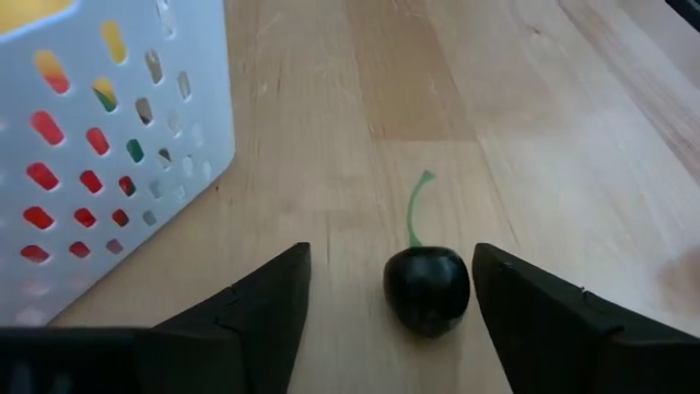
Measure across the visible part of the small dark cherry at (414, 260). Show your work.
Real span ≈ 1.7 cm
Edge pixels: (384, 271), (448, 248)
Span in pixels = √((448 − 384)² + (271 − 248)²) = 68 px
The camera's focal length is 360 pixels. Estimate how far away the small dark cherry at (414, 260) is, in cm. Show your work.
Depth = focal length × real span / span in pixels = 360 × 1.7 / 68 = 9.0 cm
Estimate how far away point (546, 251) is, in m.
0.107
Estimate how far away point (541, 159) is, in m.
0.128
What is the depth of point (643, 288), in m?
0.106
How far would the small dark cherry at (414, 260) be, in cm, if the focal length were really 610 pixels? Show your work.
Depth = focal length × real span / span in pixels = 610 × 1.7 / 68 = 15.2 cm
